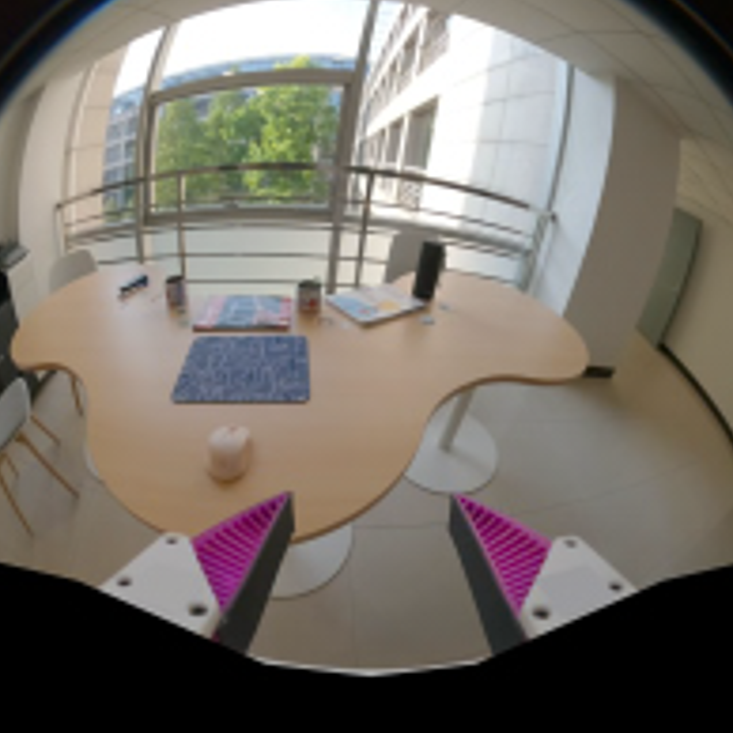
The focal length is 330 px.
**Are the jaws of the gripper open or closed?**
Open

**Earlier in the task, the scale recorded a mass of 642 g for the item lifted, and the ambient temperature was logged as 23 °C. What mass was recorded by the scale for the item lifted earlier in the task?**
642 g

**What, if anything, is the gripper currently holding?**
The gripper is not holding anything.

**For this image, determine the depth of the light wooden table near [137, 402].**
~0.58 metres

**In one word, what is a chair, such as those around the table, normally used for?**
Sitting

